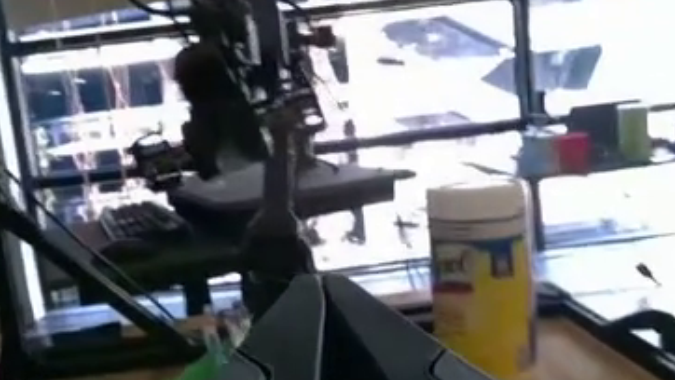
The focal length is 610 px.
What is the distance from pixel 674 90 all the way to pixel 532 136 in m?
1.892

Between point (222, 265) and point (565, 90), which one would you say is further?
point (565, 90)

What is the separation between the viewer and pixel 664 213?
3657 mm

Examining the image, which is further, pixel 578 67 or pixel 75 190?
pixel 578 67

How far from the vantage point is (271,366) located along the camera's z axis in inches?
2.74

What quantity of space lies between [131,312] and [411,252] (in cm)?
276.3

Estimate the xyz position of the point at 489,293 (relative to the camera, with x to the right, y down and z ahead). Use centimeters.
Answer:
(14.7, 10.2, 61.6)

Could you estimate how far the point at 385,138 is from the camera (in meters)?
3.700

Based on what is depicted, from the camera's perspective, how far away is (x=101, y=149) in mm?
3373

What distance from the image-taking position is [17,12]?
10.521 feet

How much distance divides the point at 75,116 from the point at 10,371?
291.3cm

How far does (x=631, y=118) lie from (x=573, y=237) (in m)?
1.324

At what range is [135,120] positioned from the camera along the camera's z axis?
337.0 centimetres

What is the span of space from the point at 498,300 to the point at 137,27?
10.306ft

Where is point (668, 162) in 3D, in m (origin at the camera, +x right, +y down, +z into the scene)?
(1.253, -0.103, 2.454)

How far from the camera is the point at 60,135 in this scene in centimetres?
333.6

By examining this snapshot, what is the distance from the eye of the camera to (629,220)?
11.938 ft

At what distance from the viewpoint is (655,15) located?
3.748 m

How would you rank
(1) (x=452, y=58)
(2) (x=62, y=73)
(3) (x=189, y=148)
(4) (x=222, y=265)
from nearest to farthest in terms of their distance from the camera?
1. (3) (x=189, y=148)
2. (4) (x=222, y=265)
3. (2) (x=62, y=73)
4. (1) (x=452, y=58)

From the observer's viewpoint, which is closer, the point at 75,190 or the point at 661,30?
the point at 75,190

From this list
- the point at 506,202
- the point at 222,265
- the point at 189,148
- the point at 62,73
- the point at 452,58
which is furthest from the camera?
the point at 452,58

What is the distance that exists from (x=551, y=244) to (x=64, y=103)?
2.913m

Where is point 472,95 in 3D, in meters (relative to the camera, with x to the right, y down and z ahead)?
(0.794, -0.563, 3.734)
